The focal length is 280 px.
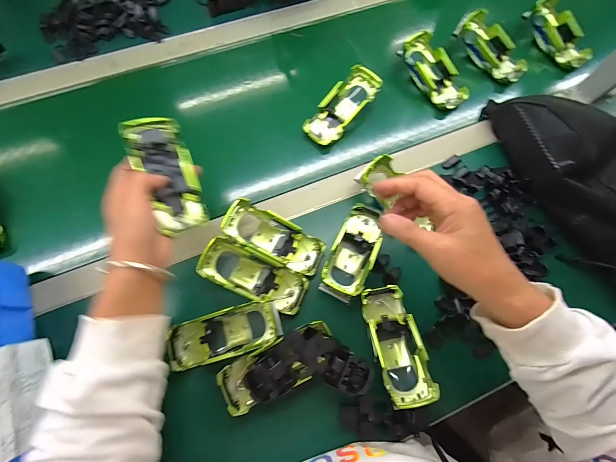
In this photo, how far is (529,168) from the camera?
41.8 centimetres

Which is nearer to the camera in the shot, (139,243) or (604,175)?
(139,243)

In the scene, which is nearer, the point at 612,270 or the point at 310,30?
the point at 612,270

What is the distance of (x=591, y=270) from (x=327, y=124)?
1.382 ft

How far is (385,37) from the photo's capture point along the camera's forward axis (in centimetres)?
52.3

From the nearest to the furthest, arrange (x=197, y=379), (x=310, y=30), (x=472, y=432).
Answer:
1. (x=197, y=379)
2. (x=310, y=30)
3. (x=472, y=432)

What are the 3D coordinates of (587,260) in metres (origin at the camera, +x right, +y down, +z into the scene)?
(0.378, 0.039, 0.384)

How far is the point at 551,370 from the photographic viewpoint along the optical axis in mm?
233

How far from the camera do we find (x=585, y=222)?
0.379 metres

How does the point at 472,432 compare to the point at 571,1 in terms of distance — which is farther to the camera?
the point at 571,1

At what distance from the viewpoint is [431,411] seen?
1.090ft

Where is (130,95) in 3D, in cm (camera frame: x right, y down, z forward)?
(-33.7, -25.6, 53.8)

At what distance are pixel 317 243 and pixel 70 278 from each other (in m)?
0.365

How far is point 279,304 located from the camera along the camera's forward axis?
14.49 inches

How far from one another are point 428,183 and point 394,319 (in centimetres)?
18.8

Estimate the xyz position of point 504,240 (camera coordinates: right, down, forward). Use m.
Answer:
(0.266, 0.013, 0.384)

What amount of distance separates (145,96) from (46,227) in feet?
0.964

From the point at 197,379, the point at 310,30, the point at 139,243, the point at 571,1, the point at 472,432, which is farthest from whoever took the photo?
the point at 571,1

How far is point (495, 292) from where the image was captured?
23.2cm

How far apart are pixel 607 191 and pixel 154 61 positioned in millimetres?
715

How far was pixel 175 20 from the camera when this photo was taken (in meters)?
0.510

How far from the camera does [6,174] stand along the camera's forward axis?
0.428 metres

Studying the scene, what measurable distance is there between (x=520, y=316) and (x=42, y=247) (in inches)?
25.69
